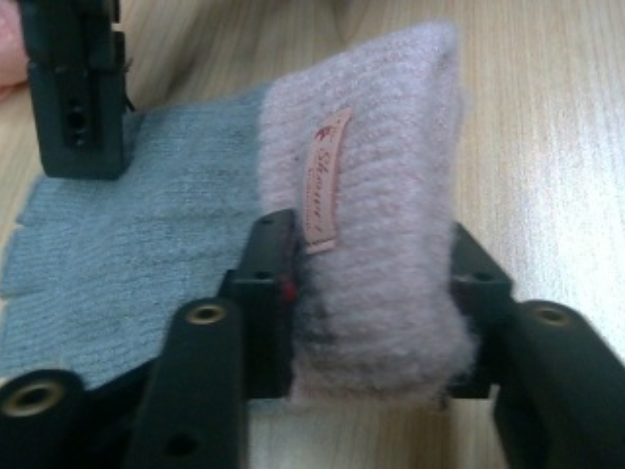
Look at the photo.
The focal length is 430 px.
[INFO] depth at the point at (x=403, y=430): 98 mm
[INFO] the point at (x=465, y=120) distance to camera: 129 mm
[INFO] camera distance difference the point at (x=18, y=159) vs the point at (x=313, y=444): 91 mm
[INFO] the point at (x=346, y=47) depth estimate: 155 mm
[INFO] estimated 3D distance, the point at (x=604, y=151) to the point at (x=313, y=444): 108 mm
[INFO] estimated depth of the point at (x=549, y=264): 107 mm
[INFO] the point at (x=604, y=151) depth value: 112 mm
